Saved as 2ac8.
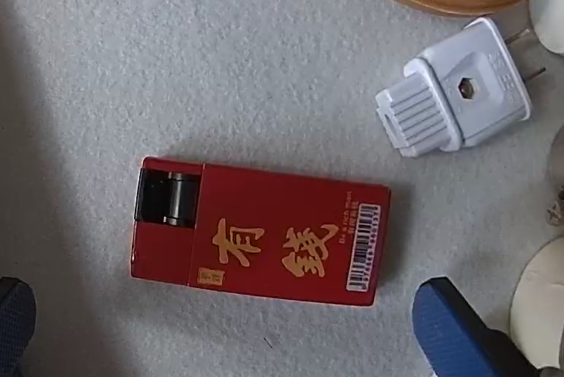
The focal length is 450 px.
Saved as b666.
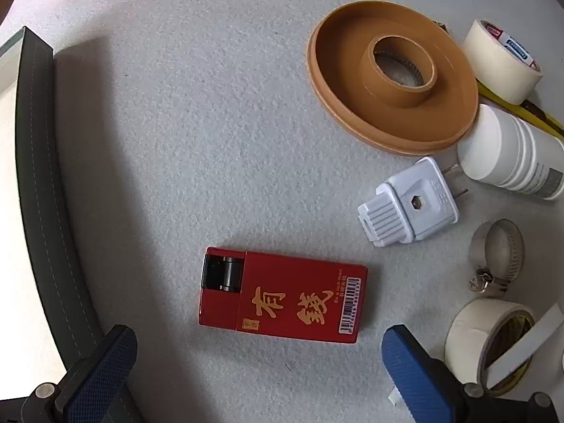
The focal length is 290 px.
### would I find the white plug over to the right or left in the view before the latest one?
right

